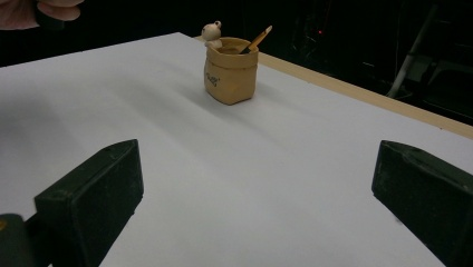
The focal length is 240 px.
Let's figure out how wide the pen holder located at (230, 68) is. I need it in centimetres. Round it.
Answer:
7 centimetres
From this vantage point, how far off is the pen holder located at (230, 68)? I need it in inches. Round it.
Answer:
13 inches
